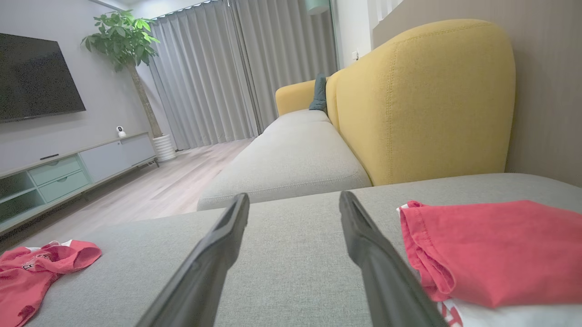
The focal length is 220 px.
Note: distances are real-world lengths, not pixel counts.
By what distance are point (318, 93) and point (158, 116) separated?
2.747 m

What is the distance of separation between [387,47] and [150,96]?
394.9 centimetres

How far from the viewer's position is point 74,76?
7.657 ft

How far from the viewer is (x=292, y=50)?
133.09 inches

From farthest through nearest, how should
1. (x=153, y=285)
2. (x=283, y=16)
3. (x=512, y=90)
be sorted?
(x=283, y=16) > (x=512, y=90) > (x=153, y=285)

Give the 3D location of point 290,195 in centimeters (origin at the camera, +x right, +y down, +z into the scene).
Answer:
(-0.4, 4.1, 65.8)

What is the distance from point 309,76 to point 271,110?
2.642 ft

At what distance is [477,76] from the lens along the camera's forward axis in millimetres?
462

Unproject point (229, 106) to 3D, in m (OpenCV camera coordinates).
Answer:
(-1.031, -1.255, 3.728)

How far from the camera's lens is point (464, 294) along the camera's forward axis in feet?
0.568

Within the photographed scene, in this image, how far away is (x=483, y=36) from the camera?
445 millimetres

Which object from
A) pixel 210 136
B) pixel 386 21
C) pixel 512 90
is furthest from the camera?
pixel 210 136

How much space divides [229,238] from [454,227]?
24.6 centimetres

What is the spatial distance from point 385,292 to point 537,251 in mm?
236

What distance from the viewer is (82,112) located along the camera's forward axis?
2.387 meters

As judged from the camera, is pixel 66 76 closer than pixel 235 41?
Yes

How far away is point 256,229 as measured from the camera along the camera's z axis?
376 millimetres

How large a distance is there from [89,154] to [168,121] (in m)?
1.945

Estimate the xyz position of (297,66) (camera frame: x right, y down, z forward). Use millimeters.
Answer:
(85, -1784, 3466)

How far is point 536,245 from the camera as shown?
0.647ft

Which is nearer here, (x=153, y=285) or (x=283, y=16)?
(x=153, y=285)

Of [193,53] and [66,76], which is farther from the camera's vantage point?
[193,53]

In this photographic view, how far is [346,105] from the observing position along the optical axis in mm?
1047
